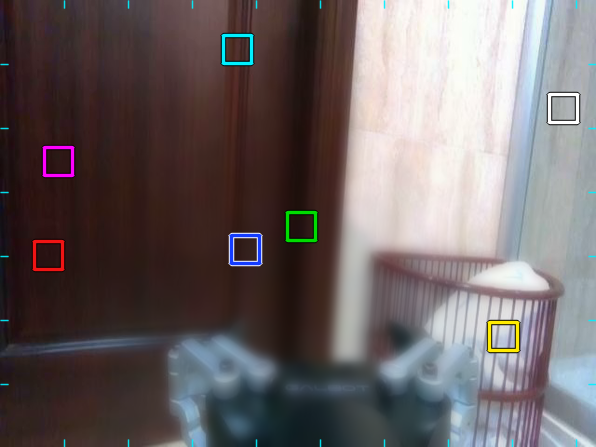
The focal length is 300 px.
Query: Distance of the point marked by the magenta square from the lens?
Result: 56.1 centimetres
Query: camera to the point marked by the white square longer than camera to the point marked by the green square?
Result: yes
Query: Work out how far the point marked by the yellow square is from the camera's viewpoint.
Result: 53.0 centimetres
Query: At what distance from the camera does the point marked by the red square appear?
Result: 57.2 centimetres
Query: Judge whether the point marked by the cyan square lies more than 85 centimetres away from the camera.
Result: no
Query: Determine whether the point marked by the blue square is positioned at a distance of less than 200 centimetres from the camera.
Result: yes
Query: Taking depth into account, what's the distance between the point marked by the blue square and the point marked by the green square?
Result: 13.9 centimetres
